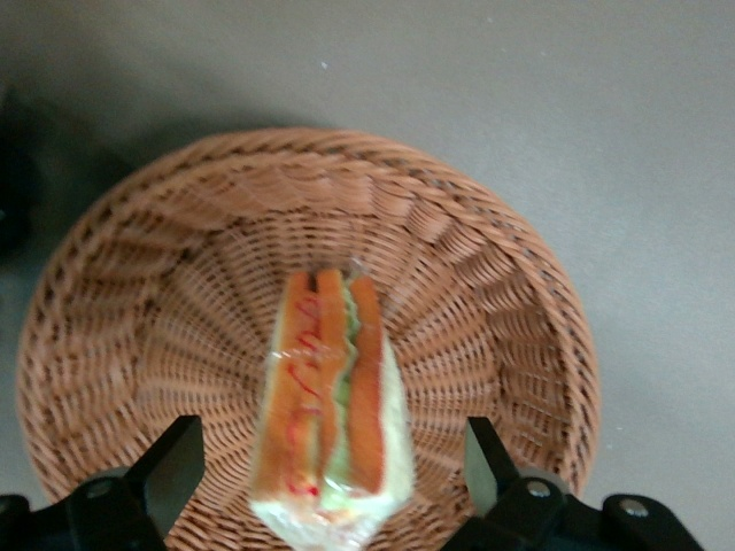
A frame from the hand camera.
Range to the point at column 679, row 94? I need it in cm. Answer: 23.9 centimeters from the camera.
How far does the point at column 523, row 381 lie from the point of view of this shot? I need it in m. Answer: Estimated at 0.248 meters.
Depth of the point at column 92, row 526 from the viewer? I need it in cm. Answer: 9.2 centimeters from the camera.
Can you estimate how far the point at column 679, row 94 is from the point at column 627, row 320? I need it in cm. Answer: Best guess: 12.9 centimeters.
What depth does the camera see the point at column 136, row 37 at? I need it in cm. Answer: Somewhere near 23.0 centimeters.
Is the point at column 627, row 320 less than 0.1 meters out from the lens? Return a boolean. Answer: False
